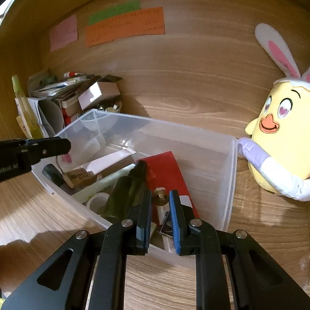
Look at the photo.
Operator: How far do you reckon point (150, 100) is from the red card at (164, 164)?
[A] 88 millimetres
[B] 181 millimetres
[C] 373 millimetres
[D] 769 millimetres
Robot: B
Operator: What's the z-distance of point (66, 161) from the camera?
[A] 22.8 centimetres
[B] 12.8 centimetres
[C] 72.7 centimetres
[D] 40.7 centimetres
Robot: A
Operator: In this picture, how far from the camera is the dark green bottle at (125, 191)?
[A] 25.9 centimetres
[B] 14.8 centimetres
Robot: B
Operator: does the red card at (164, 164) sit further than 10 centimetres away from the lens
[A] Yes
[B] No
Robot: A
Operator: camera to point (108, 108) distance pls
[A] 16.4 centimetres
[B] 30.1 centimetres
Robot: B
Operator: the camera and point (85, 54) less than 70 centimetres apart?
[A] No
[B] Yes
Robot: B
